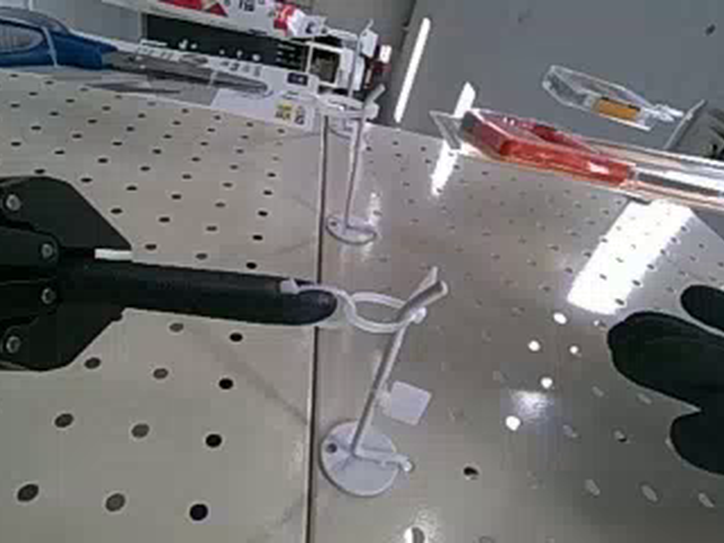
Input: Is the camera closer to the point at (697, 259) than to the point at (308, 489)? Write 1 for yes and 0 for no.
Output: 0
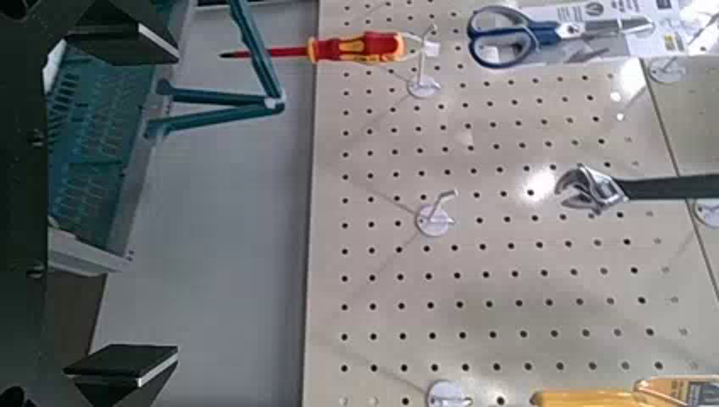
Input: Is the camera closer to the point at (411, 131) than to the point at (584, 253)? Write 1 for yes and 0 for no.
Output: 0
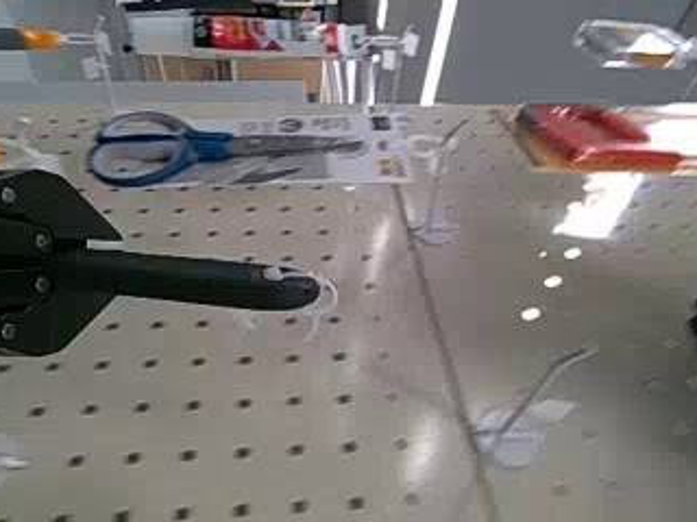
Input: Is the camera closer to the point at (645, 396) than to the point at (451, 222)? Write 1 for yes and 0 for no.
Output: 1
